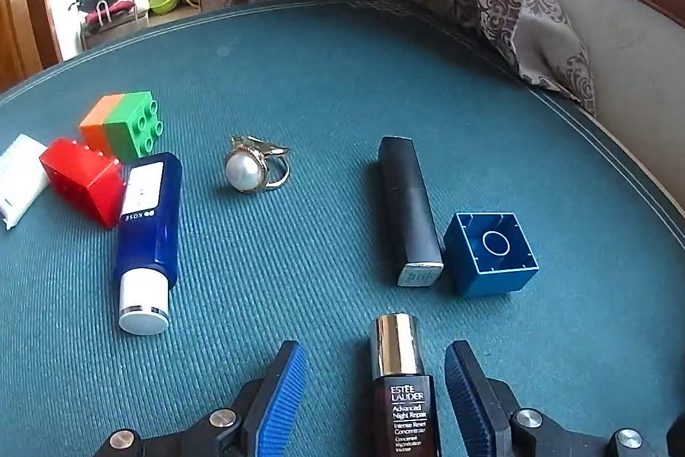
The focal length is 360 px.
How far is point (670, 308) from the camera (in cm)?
16.4
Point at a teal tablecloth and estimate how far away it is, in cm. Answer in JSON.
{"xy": [321, 62], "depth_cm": 25.6}
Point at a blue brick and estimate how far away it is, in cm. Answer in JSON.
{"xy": [491, 253], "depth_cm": 14.0}
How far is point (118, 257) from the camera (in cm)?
11.6
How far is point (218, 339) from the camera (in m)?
0.12
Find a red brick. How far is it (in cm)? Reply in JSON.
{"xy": [83, 178], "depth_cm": 12.1}
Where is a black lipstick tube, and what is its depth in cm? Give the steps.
Position in the image: (410, 207)
Opposite edges: (384, 216), (430, 206)
Span in the image = sqrt((430 - 384)**2 + (216 - 206)**2) = 47 px
Real span ~ 2.1 cm
Distance from the camera = focal length * real span / span in the image = 360 * 2.1 / 47 = 16.1 cm
